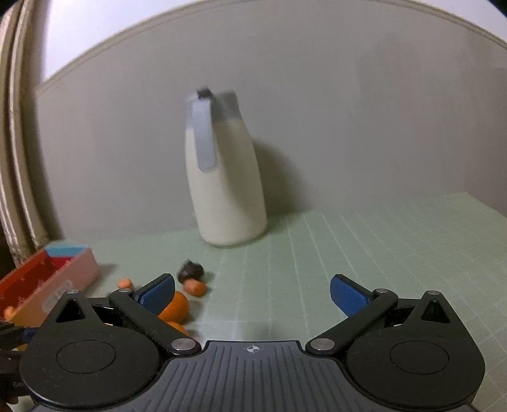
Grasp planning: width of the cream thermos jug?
11.8 centimeters
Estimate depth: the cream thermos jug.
31.0 centimeters
